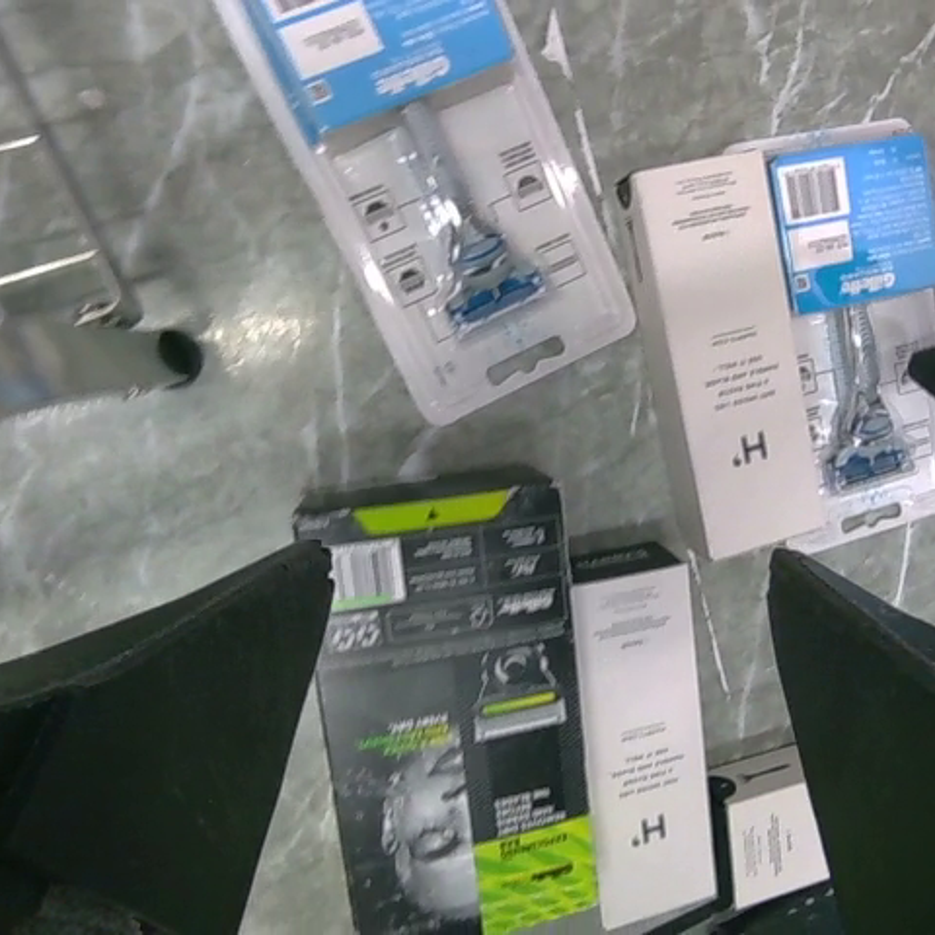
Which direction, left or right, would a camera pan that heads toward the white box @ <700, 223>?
Right
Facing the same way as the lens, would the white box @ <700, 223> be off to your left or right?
Right
